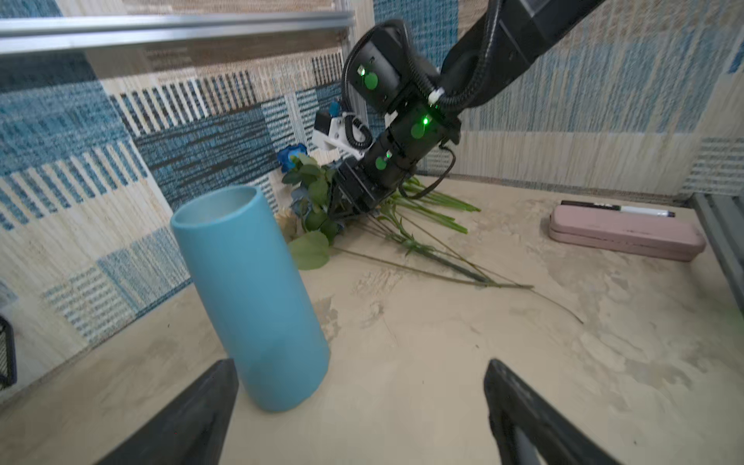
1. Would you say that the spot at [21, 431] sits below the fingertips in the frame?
Yes.
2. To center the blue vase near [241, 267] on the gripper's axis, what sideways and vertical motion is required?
8.9 cm to the left, then 3.3 cm down.
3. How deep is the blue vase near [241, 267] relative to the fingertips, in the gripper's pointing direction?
About 11.0 cm.
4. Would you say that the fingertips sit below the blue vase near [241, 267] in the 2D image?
Yes.
